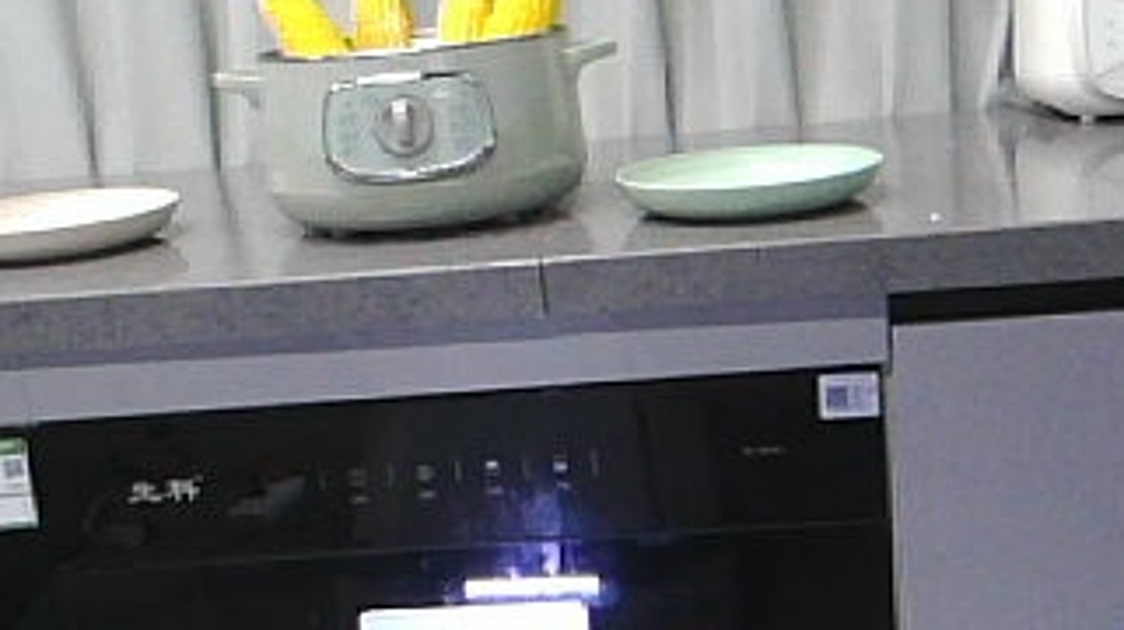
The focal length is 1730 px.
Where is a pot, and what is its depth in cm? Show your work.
Pixel: (425, 134)
Endpoints: (259, 148), (580, 120)
Apparent span = √((580 − 259)² + (148 − 120)²) = 322 px
Physical span ≈ 24.2 cm
Distance = focal length × physical span ÷ apparent span = 1730 × 24.2 ÷ 322 = 130.0 cm
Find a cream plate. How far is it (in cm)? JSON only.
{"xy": [75, 229], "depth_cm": 128.8}
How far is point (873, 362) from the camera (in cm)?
117.3
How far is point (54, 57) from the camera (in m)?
1.800
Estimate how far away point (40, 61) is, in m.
1.800
